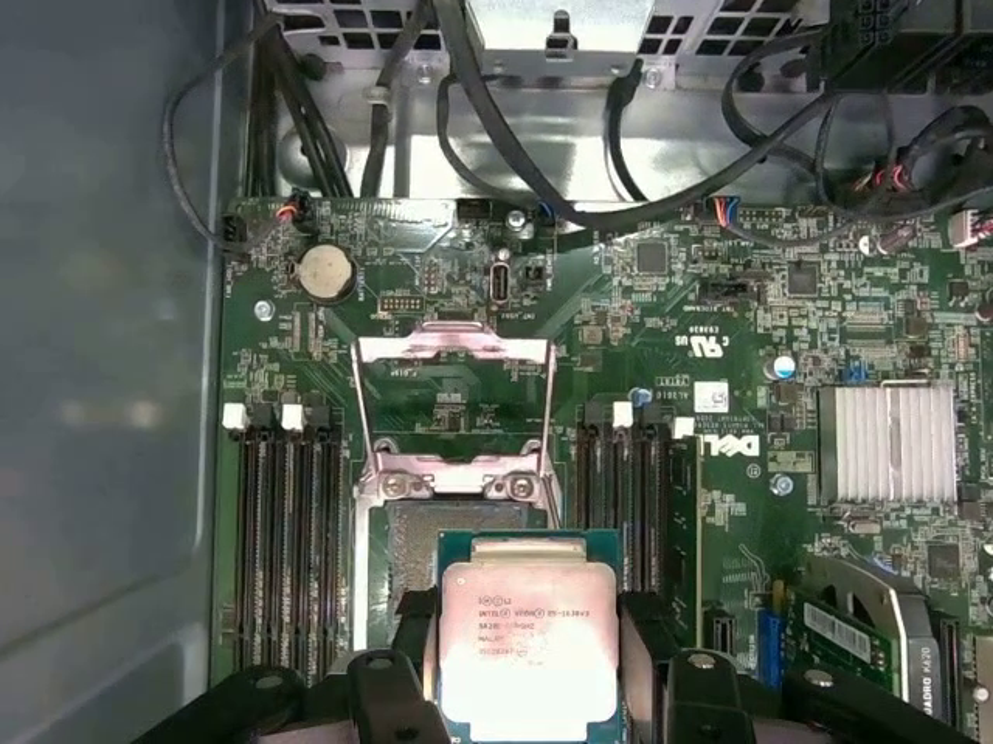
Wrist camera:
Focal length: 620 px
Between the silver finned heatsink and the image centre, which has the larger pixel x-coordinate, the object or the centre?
the object
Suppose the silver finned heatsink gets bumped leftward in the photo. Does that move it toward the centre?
yes
